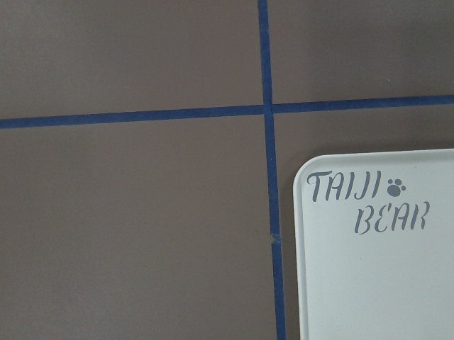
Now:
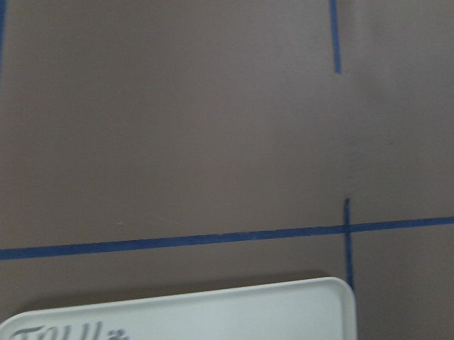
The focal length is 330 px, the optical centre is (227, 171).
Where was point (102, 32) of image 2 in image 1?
out of view
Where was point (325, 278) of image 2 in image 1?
out of view
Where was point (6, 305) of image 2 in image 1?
[299, 152]
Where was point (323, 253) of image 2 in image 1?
out of view
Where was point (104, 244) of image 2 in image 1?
[379, 99]
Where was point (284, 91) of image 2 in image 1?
out of view
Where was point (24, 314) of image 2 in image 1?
[319, 157]
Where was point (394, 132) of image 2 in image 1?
out of view
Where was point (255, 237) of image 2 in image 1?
out of view
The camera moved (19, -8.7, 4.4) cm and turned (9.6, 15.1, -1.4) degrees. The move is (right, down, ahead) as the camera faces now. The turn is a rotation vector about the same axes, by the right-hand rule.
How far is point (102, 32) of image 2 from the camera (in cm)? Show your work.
Same point in image 1: out of view, so can't triangulate
Depth ≈ 36.6 cm
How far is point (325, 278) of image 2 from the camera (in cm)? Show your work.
Same point in image 1: out of view, so can't triangulate
Depth ≈ 39.0 cm
